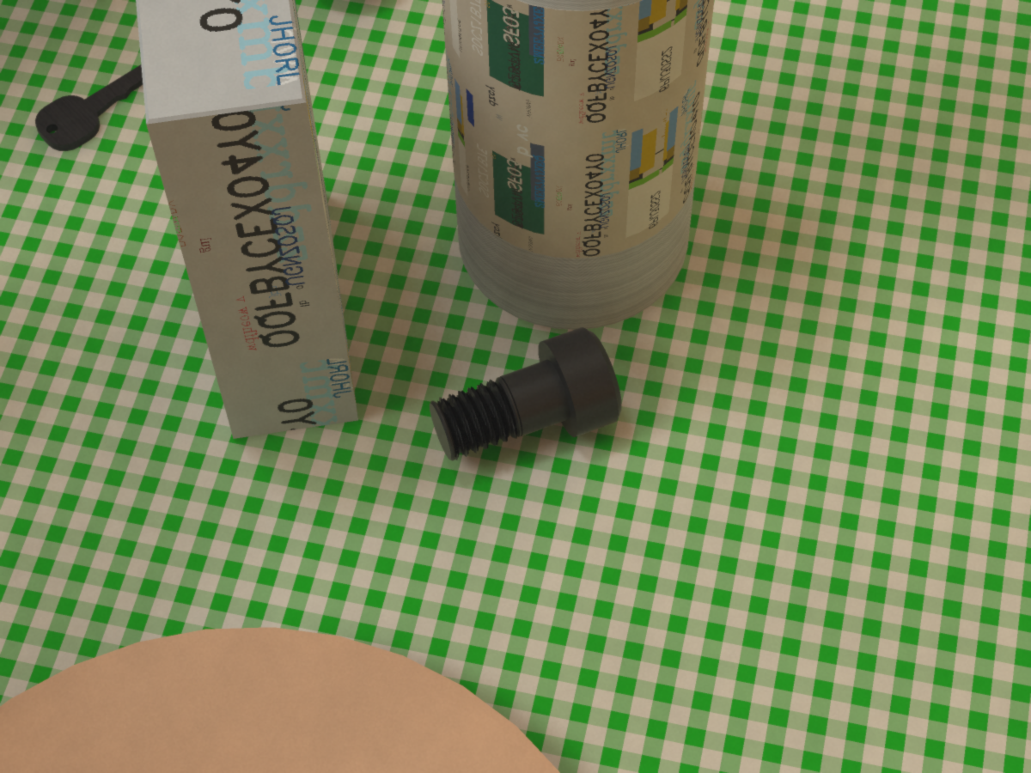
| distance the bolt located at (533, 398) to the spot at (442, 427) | 29 mm |
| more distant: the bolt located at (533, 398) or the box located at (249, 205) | the bolt |
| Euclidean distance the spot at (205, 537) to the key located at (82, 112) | 170 mm |
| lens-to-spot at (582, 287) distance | 609 mm |
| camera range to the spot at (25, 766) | 543 mm |
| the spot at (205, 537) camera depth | 593 mm |
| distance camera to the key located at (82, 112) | 673 mm |
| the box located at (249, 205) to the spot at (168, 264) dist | 141 mm |
